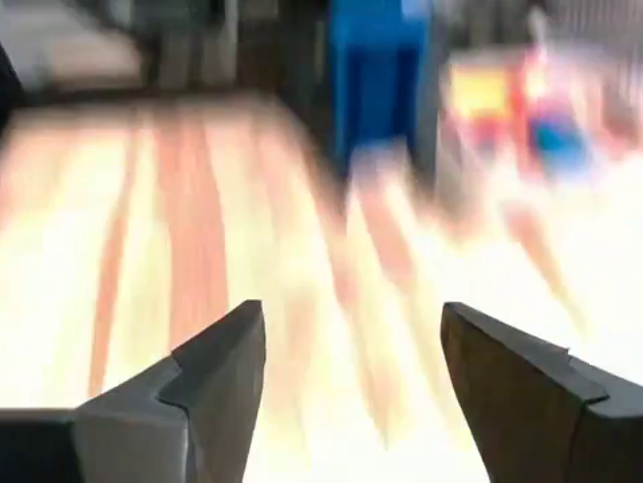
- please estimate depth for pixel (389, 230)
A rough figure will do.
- ~43 cm.
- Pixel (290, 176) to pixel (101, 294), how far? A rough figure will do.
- ~23 cm.
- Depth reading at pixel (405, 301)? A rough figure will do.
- ~37 cm.
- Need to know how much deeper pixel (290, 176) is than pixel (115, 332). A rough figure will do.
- ~15 cm.
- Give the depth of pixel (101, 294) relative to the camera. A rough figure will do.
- ~36 cm.
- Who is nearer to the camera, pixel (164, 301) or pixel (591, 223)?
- Pixel (164, 301).
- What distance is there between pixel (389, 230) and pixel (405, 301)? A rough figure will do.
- ~9 cm.
